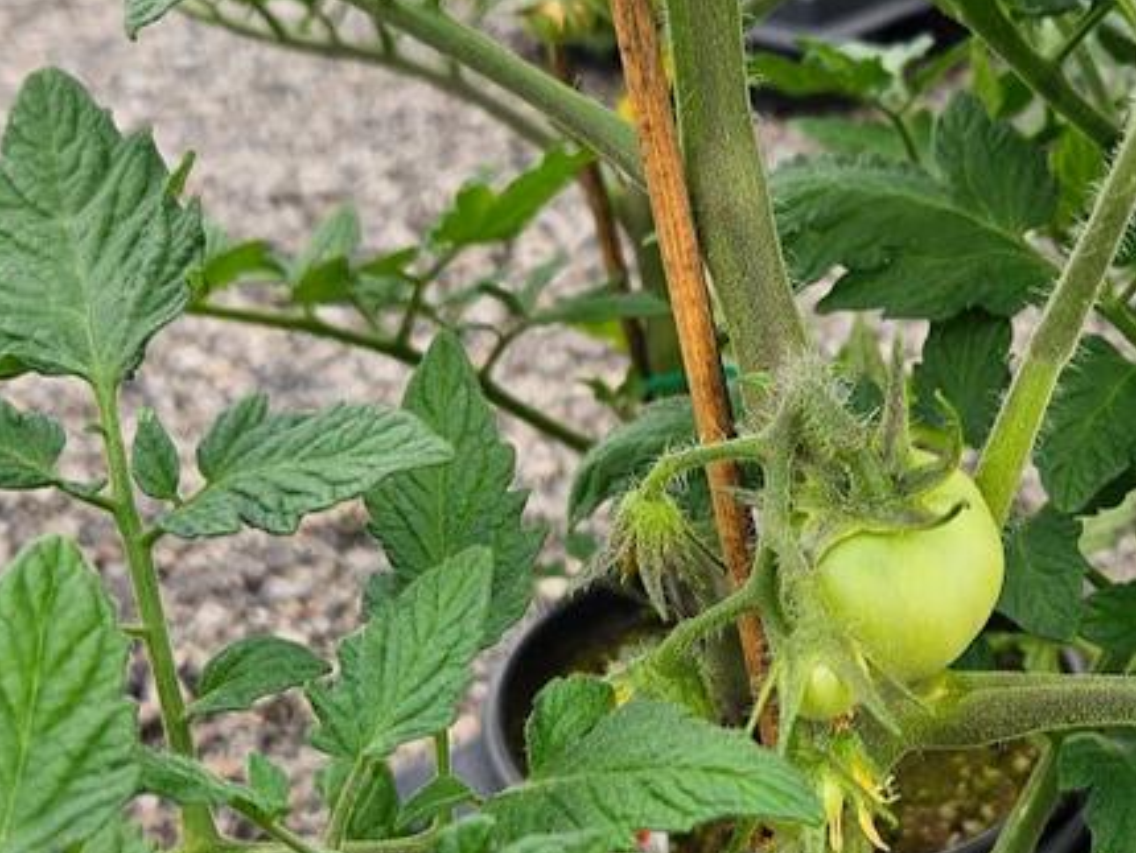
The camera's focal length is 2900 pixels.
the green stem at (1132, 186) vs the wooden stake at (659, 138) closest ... The green stem
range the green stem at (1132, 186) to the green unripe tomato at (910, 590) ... 0.099 m
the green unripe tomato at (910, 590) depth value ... 0.614 m
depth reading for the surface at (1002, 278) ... 0.804 m
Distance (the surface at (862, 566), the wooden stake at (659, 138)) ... 0.127 m
